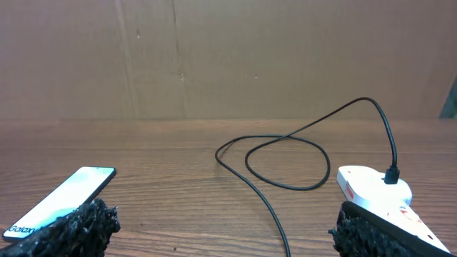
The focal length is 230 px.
**Question:** Tell me the along-axis distance from the gripper's tips to the phone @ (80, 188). (Unit: cm)
**Answer:** 23.2 centimetres forward.

**Question:** Work out how far left or right the phone is from the claw. (Unit: cm)
**Answer:** Close to 24.5 centimetres left.

